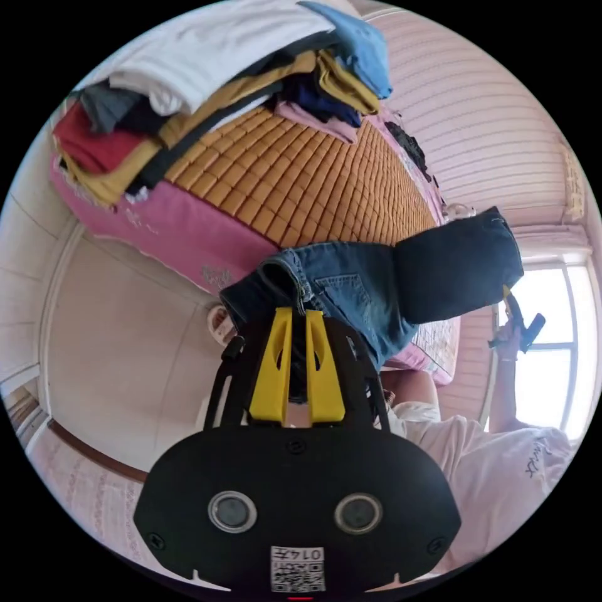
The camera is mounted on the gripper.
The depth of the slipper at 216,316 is 27.7 in.
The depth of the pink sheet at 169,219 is 8.2 in.
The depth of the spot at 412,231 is 25.3 in.
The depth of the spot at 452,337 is 45.4 in.
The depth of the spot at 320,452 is 1.7 in.
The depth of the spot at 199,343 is 27.3 in.
